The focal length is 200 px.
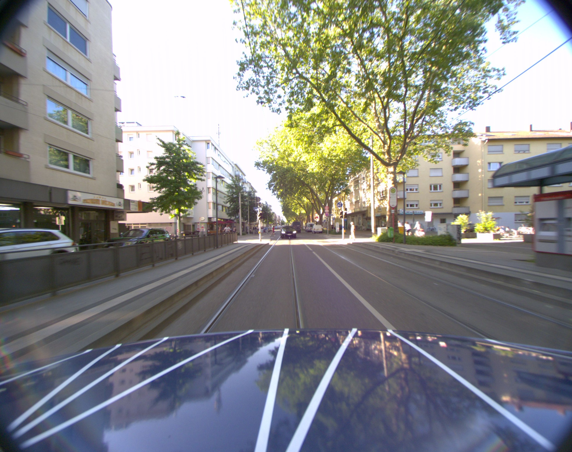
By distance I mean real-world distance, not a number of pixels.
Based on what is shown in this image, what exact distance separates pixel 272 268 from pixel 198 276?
3114 millimetres

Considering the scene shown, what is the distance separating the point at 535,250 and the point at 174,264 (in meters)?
11.5

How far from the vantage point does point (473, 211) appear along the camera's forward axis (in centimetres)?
3313

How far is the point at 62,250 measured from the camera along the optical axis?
774 centimetres

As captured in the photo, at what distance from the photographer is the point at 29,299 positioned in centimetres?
355

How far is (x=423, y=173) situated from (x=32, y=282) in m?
42.8

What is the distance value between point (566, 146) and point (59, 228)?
63.2m

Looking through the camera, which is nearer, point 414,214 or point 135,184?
point 414,214

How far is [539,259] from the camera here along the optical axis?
5.40m

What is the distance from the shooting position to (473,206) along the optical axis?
33103 millimetres

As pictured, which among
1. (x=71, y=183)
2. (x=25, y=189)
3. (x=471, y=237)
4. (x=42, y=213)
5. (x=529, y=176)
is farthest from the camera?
(x=471, y=237)

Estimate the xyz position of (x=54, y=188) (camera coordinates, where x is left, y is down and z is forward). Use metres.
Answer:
(13.42, -2.30, 11.58)

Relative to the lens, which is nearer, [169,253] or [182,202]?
[169,253]

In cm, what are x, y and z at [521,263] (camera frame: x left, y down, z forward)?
(-834, 124, 715)

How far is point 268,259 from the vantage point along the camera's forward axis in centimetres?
1025

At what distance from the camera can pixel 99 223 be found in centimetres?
1451

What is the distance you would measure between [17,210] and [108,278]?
14270mm

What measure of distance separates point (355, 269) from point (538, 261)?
4855mm

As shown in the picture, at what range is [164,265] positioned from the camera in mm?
7830

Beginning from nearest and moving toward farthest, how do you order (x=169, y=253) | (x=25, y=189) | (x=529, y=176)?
1. (x=529, y=176)
2. (x=169, y=253)
3. (x=25, y=189)

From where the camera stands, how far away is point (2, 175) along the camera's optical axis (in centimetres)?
932

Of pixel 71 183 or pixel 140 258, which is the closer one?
pixel 140 258

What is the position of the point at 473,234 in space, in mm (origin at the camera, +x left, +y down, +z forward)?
(-17697, 605, 19055)
